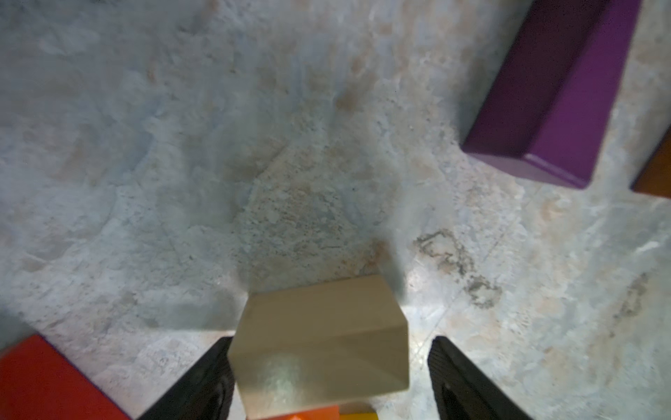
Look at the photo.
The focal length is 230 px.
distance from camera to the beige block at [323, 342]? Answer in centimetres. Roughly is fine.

8 cm

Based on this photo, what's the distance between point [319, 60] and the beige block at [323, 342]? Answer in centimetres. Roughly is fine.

9 cm

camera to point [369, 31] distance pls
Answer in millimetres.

77 mm

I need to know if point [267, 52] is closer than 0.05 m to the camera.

no

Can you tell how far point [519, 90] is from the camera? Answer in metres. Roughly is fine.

0.07 m

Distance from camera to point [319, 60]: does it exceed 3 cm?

yes

